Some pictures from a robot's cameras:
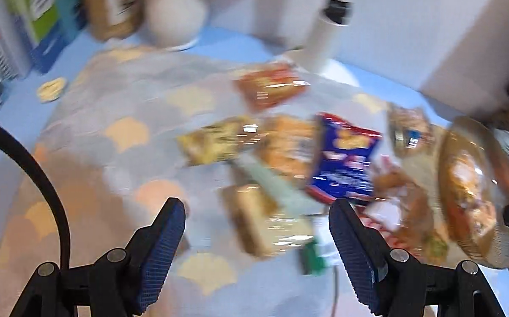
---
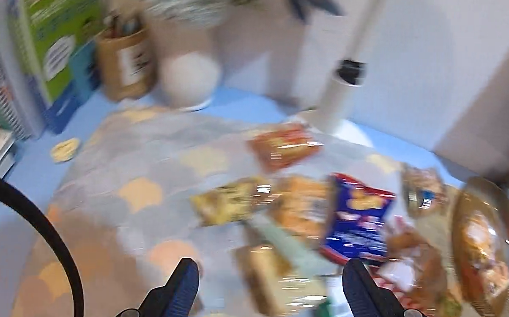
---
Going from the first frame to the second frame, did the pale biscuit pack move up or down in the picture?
down
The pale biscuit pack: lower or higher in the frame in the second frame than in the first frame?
lower
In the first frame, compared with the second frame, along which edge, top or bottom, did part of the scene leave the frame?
top
